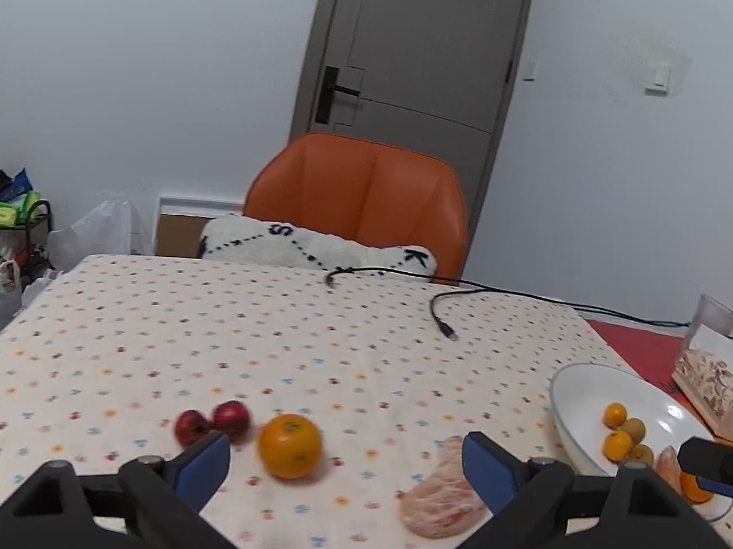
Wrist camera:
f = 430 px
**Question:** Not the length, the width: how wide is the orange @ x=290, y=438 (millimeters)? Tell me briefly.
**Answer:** To fit around the orange @ x=290, y=438, the fingers should spread 36mm.

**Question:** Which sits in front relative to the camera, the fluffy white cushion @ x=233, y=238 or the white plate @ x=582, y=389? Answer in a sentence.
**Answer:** Out of the fluffy white cushion @ x=233, y=238 and the white plate @ x=582, y=389, closest to the camera is the white plate.

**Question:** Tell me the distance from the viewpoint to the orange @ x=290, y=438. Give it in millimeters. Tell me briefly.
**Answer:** In camera coordinates, the orange @ x=290, y=438 has a depth of 228mm.

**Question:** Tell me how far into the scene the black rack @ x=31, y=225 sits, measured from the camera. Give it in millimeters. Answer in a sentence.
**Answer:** In this image, the depth of the black rack @ x=31, y=225 is roughly 1276mm.

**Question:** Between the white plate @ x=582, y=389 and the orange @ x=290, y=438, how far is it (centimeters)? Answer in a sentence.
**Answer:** As the crow flies, the orange @ x=290, y=438 to the white plate @ x=582, y=389 is 27.9cm.

